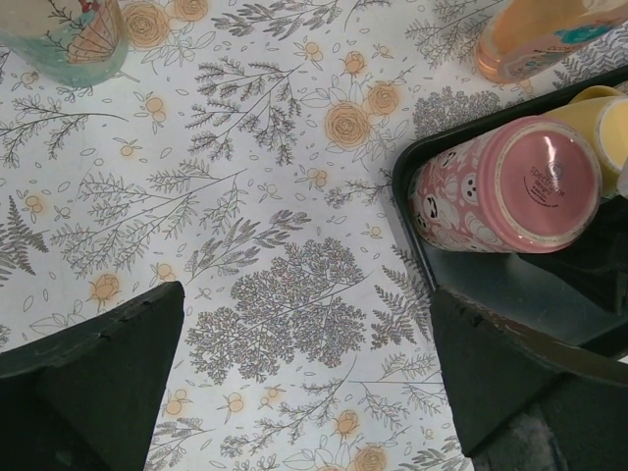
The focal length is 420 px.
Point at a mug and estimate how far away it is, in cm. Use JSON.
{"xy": [505, 191], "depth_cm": 25.3}
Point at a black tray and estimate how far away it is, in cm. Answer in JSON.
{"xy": [494, 279], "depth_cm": 37.6}
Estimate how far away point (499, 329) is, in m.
0.099
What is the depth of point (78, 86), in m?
0.322
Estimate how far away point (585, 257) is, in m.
0.271
